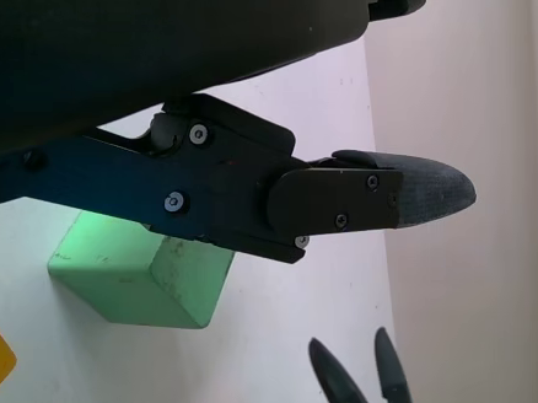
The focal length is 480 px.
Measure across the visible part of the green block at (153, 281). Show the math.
Actual span ≈ 6.1 cm
Edges: (53, 252), (217, 300)
Span in the image = √((217 − 53)² + (300 − 252)²) = 171 px
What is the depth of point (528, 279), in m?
0.583
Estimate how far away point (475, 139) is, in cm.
56.8
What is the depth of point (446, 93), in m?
0.568
